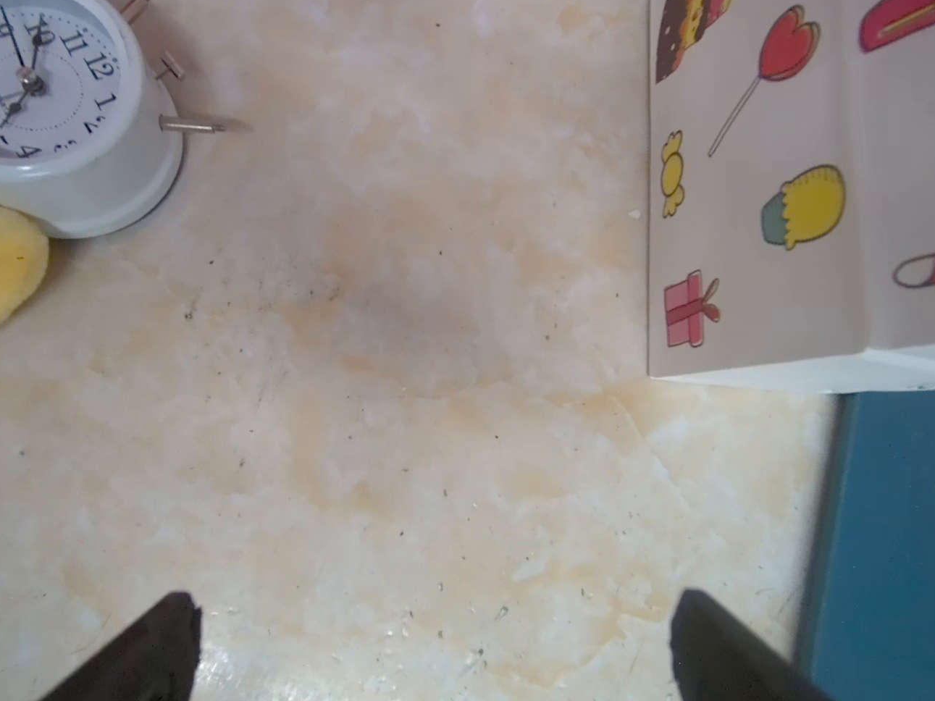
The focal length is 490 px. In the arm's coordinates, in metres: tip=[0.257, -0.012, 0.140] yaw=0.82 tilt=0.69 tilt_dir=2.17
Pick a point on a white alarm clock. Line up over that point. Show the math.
White alarm clock: at (19, 93)
Going straight down, the gripper lands at: (378, 526)
Error right in the picture ≈ -0.140 m
Error up in the picture ≈ 0.153 m
Picture right, in the arm's axes = (cos(yaw), sin(yaw)) = (cos(0.82), sin(0.82)) = (0.682, 0.731)
Picture up, in the arm's axes = (-sin(yaw), cos(yaw)) = (-0.731, 0.682)
Move = error right × picture right + error up × picture up = -0.140 × (0.682, 0.731) + 0.153 × (-0.731, 0.682) = (-0.207, 0.002) m
New position = tip + move = (0.257, -0.012) + (-0.207, 0.002) = (0.050, -0.010) m
Length of the move = √((-0.207)² + 0.002²) = 0.207 m
Lined up to begin with (within 0.02 m)? 0.207 ≥ 0.02, so no
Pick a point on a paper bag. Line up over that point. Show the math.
Paper bag: at (760, 215)
Going straight down, the gripper lands at: (378, 526)
Error right in the picture ≈ 0.138 m
Error up in the picture ≈ 0.114 m
Picture right, in the arm's axes = (cos(yaw), sin(yaw)) = (cos(0.82), sin(0.82)) = (0.682, 0.731)
Picture up, in the arm's axes = (-sin(yaw), cos(yaw)) = (-0.731, 0.682)
Move = error right × picture right + error up × picture up = 0.138 × (0.682, 0.731) + 0.114 × (-0.731, 0.682) = (0.011, 0.179) m
New position = tip + move = (0.257, -0.012) + (0.011, 0.179) = (0.268, 0.167) m
Length of the move = √(0.011² + 0.179²) = 0.179 m
Lined up to begin with (within 0.02 m)? 0.179 ≥ 0.02, so no
